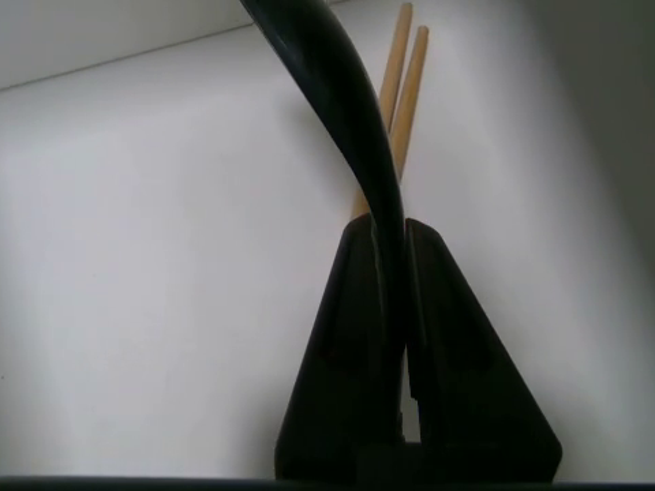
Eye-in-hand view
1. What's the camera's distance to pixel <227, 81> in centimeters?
approx. 17.3 cm
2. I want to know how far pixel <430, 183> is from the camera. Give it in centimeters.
approx. 17.7 cm
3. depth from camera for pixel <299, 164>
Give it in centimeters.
approx. 16.7 cm
